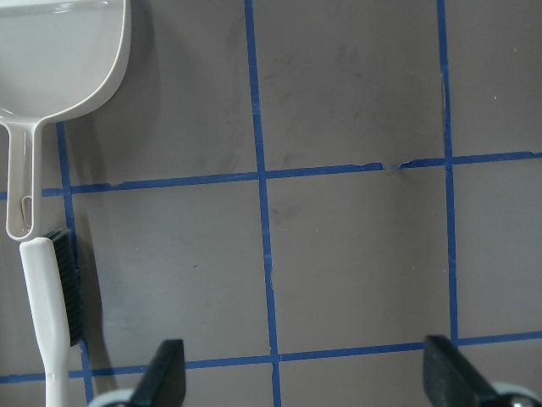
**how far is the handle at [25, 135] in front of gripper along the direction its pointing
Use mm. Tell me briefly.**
287 millimeters in the pointing direction.

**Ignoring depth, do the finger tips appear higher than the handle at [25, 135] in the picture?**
No.

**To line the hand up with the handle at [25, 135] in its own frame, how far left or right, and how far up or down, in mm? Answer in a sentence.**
Move 288 millimeters left and 108 millimeters up.

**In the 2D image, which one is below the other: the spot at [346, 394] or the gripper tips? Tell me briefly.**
The spot at [346, 394] appears below the gripper tips in the 2D image.

